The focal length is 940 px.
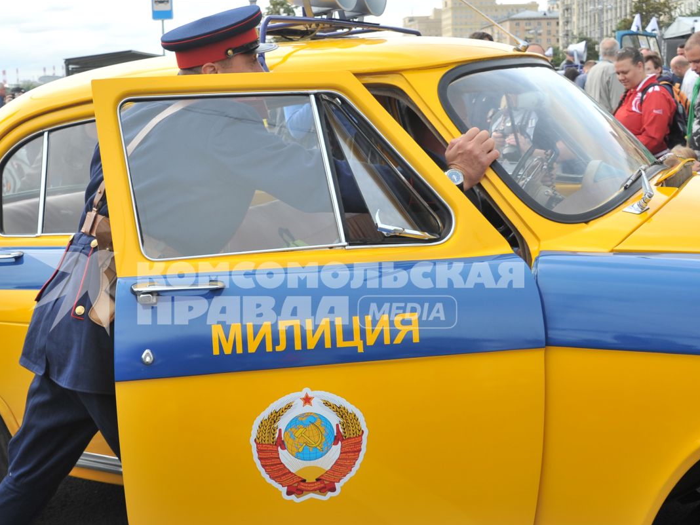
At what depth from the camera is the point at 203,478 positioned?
8.68 feet

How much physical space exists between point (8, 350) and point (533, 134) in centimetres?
210

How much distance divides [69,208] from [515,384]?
2015 mm

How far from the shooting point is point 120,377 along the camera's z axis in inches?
102

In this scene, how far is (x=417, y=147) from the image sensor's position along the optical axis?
2817 mm

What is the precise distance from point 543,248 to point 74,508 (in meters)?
2.64

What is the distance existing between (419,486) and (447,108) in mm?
1165

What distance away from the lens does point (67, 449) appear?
2.91m

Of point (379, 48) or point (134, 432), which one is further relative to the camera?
point (379, 48)

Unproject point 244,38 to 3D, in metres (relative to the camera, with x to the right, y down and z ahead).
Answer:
(-0.35, -0.73, 3.06)

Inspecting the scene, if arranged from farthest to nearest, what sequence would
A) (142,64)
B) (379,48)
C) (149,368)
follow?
(142,64), (379,48), (149,368)

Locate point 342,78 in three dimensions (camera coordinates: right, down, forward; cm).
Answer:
(-2, -54, 281)

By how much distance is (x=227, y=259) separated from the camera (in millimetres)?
2743

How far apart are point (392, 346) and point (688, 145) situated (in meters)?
5.00

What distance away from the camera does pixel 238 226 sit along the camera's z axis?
2.80 metres

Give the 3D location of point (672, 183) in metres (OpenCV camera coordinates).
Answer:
(1.09, -0.27, 3.29)

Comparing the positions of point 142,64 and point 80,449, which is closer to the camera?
point 80,449

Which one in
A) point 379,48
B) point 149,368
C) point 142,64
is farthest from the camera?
point 142,64

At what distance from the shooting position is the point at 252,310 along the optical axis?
264 cm

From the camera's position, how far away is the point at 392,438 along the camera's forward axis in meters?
2.63

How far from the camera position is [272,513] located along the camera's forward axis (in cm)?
269

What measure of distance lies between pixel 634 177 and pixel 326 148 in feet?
3.52

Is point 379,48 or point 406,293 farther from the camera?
point 379,48
